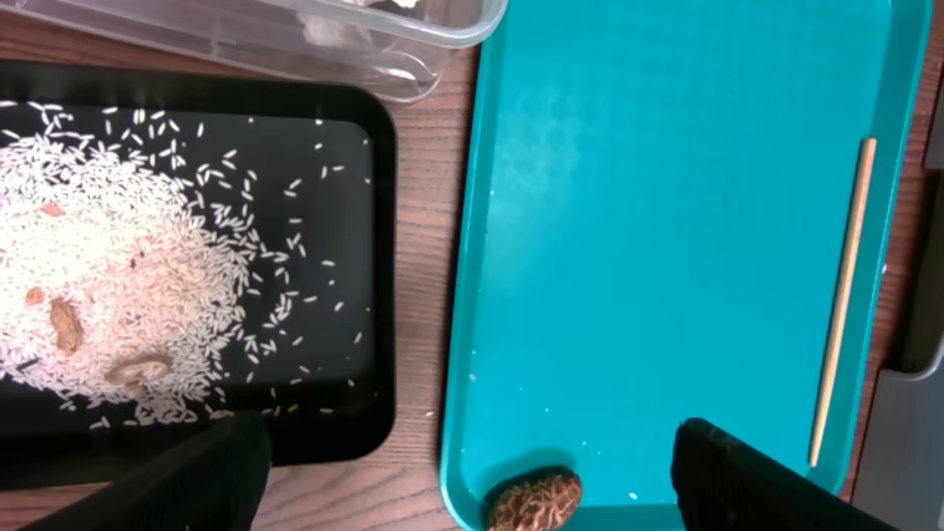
Along the line the hand is pointing, how far ahead of the fingertips does the black tray @ (56, 452) lie? In cm, please. Round it. Just the number. 10
From the tips of the fingers, how far is it to the teal tray @ (680, 112)? In cm, please. Round it. Just the number. 28
How far in the gripper's pointing direction does the brown food scrap @ (64, 316) lie beyond the fingertips? In cm, please. Round it. Just the number. 13
What planar nudge makes the fingers point straight at the black tray @ (56, 452)? In cm, please. Round it. Just the number. Positive means right and down. -21, 12
For the brown food scrap @ (64, 316), what's the left/right correction for the gripper? In cm, please. Round it. Just the number. Count right as positive. -20
